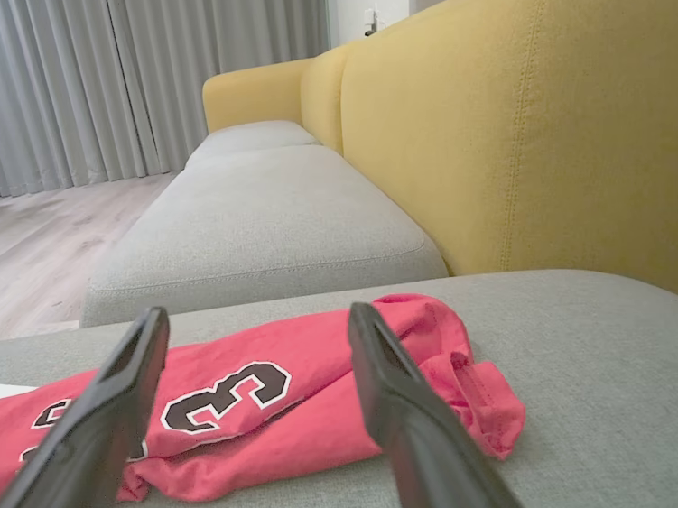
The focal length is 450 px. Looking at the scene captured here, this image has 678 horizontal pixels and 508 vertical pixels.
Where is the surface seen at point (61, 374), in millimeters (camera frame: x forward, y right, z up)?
(318, -220, -96)

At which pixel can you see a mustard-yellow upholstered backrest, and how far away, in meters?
(532, 122), 0.559 meters

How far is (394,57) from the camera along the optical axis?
0.96 meters

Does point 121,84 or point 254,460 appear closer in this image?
point 254,460

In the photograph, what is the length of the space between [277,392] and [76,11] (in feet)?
12.63

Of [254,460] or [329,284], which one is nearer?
[254,460]

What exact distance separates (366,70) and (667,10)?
2.467 ft

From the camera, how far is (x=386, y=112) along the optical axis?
102.0cm

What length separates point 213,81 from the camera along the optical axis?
2.84 metres

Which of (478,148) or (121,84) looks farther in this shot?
(121,84)

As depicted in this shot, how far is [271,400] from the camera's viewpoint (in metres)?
0.26

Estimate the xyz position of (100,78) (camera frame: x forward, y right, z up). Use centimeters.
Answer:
(322.1, -181.5, 136.6)

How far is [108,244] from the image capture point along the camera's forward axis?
1.85 metres

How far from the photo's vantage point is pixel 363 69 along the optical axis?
1.22m

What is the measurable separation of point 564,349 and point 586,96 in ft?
1.09

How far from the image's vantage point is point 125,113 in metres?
3.34

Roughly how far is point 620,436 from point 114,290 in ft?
1.92

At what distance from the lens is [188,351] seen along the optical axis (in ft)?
0.99
